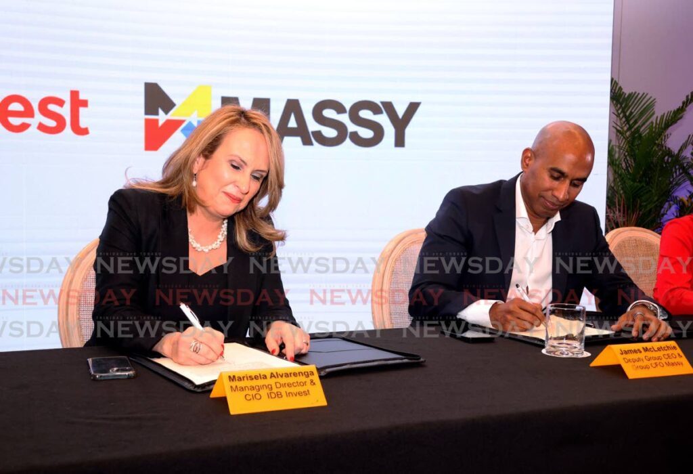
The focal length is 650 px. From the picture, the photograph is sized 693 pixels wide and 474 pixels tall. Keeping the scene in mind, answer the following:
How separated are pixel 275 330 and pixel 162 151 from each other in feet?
6.52

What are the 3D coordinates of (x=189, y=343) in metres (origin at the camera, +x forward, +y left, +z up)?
(1.26, 0.31, -0.21)

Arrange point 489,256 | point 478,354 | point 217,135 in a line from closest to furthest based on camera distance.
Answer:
1. point 478,354
2. point 217,135
3. point 489,256

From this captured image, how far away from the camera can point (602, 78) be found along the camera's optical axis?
3.63 metres

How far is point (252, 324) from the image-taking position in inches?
74.1

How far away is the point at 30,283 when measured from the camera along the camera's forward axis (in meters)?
3.16

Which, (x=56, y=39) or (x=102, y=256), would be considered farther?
(x=56, y=39)

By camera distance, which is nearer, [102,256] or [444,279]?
[102,256]

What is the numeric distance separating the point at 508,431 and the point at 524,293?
4.35 ft

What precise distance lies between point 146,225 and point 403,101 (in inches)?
77.6

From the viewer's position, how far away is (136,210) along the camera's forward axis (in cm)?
180

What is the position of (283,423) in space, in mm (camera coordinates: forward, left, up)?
(966, 93, -278)

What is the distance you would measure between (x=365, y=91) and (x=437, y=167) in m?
0.56

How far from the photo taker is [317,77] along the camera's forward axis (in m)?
3.35

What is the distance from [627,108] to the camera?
483 centimetres

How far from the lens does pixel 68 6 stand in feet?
10.2

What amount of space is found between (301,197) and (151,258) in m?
1.66

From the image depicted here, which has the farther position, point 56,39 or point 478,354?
point 56,39

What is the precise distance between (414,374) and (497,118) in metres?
2.54

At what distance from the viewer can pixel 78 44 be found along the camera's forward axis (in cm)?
311

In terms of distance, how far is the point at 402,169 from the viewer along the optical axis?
11.4ft

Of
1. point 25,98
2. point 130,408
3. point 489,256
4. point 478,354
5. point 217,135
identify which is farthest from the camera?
point 25,98

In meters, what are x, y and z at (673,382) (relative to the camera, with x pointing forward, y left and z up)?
(1.29, -0.65, -0.29)
